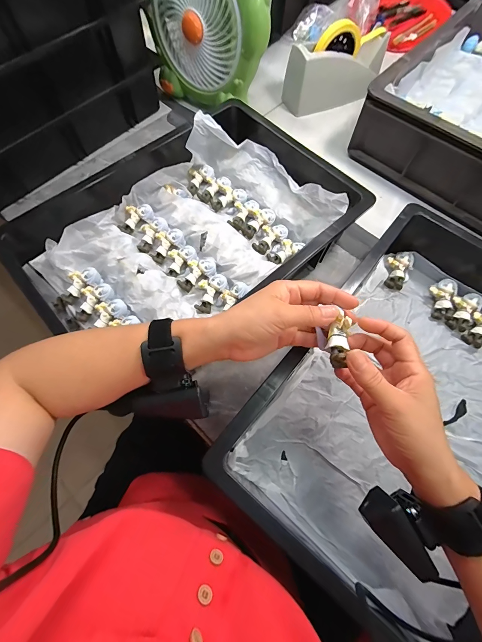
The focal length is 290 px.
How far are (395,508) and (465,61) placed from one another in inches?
31.63

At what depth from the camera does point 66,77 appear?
460 millimetres

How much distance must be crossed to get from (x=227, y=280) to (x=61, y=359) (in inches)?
9.63

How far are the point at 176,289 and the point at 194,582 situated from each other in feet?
1.050

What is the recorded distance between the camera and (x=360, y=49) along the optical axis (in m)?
0.570

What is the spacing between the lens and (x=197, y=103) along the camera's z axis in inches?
24.72

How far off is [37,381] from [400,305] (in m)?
0.470

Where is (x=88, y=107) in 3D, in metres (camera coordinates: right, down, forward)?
(-0.265, -0.372, 0.503)

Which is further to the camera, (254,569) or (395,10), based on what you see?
(395,10)

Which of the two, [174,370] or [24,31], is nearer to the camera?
[174,370]

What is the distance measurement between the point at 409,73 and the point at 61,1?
54.8 centimetres

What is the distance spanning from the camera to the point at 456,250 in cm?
45.9

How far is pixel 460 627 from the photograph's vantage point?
0.273m

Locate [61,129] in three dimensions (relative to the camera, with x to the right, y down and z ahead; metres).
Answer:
(-0.311, -0.333, 0.502)

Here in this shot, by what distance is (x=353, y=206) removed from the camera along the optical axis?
15.85 inches

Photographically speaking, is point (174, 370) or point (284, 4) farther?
point (284, 4)

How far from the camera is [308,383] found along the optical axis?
39.8 centimetres

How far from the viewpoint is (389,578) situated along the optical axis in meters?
0.311

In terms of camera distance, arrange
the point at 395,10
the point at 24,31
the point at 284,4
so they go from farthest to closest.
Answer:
the point at 395,10 > the point at 284,4 > the point at 24,31

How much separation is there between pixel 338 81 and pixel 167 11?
33.4cm

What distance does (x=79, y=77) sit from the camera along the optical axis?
46.7 cm

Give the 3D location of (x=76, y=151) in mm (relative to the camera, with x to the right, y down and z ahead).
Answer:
(-314, -324, 549)

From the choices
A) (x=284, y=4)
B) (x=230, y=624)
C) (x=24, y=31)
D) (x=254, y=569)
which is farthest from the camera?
(x=284, y=4)
